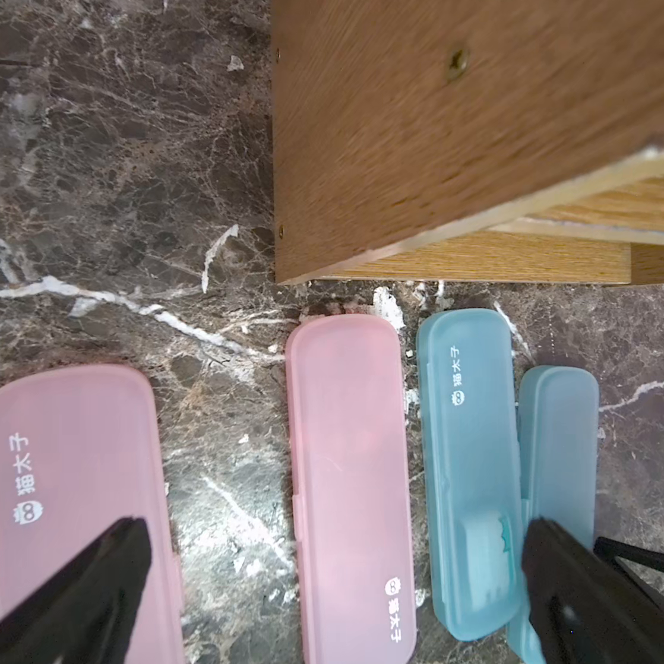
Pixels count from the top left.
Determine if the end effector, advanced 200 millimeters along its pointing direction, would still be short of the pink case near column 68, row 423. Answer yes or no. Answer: No.
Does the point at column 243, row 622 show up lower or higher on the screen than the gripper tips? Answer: Lower.
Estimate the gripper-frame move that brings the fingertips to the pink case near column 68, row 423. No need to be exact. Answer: 0.12 meters left, 0.04 meters down and 0.08 meters forward.
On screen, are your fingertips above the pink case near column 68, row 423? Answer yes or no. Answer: No.
